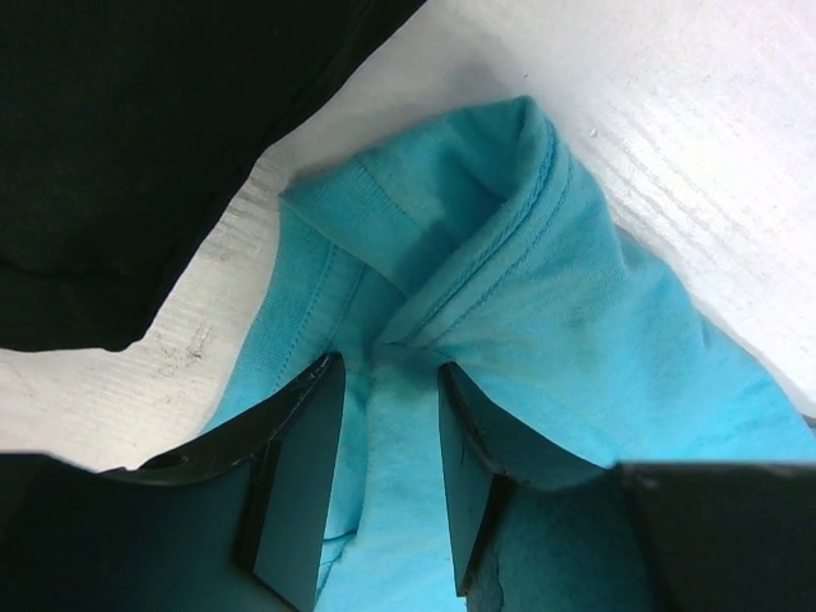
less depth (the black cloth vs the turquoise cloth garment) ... The black cloth
